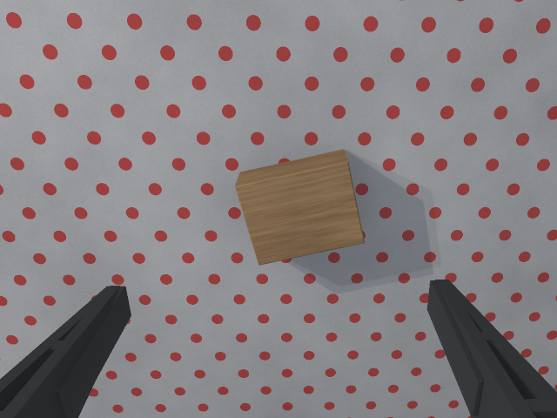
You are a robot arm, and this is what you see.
Need depth of point [238, 169] from the camera.
A: 29 centimeters
B: 21 centimeters
=> B
How far is it from the block located at [300, 207] over to point [547, 251]?
A: 8 centimeters
B: 12 centimeters
=> B
i need the depth for the block located at [300, 207]
A: 11 centimeters
B: 7 centimeters
C: 19 centimeters
=> C
